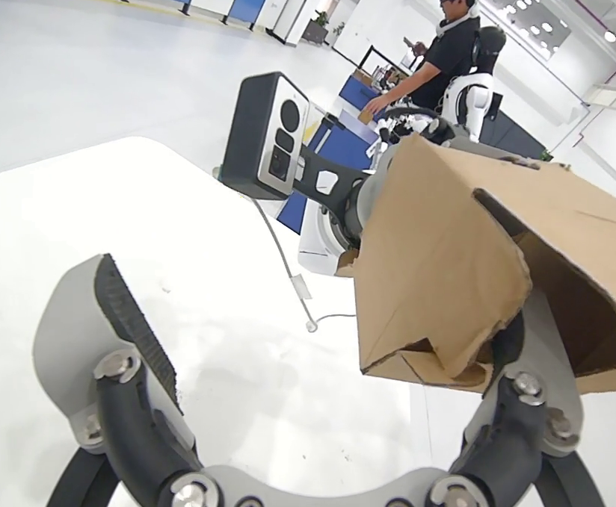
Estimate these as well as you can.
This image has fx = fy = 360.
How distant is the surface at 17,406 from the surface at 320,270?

0.27 meters.

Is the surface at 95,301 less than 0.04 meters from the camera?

No.

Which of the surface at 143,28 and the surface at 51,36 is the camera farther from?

The surface at 143,28.

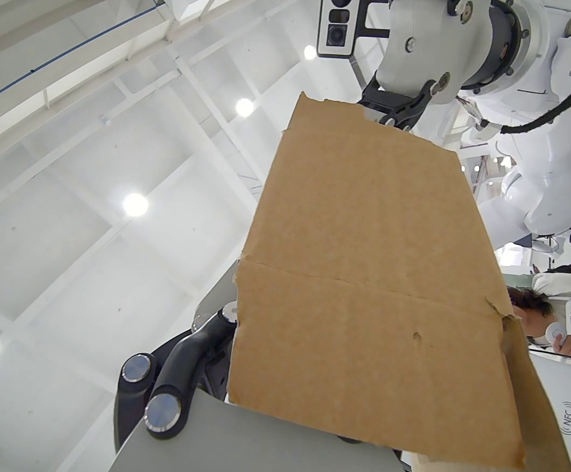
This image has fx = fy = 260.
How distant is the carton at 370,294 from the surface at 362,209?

0.03 meters.

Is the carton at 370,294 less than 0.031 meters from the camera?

No.

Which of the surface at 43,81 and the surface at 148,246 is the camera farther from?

The surface at 148,246.

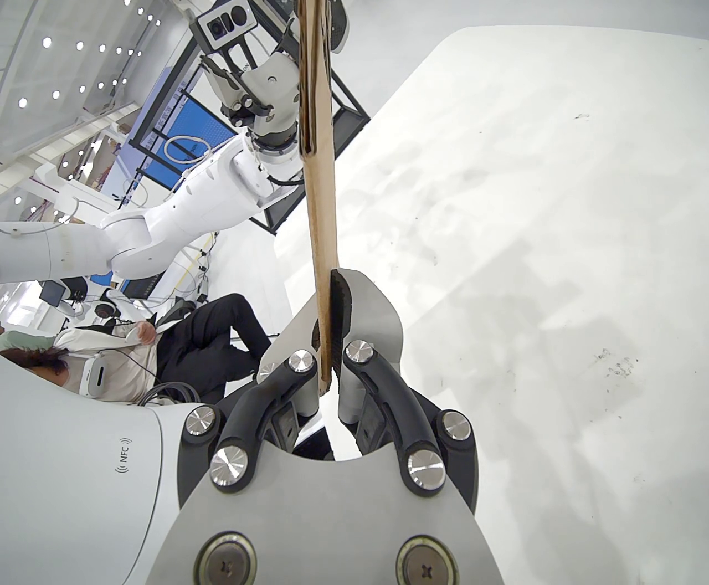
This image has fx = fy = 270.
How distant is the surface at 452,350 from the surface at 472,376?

0.03 meters.

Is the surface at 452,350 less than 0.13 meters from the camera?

No.

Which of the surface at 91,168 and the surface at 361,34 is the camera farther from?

The surface at 91,168.

